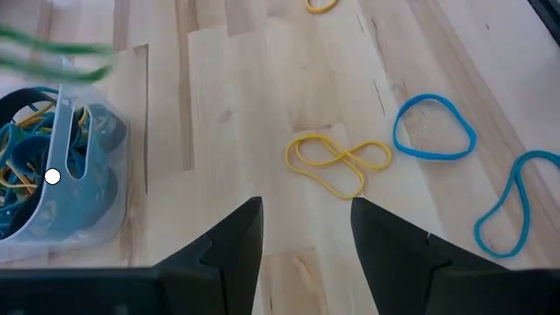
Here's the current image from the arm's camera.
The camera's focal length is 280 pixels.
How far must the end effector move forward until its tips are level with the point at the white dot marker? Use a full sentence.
The approach depth from the fingertips to the point at the white dot marker is about 0.058 meters.
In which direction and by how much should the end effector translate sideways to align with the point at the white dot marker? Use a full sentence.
The off-center distance of the point at the white dot marker from the gripper centerline is 0.148 meters to the left.
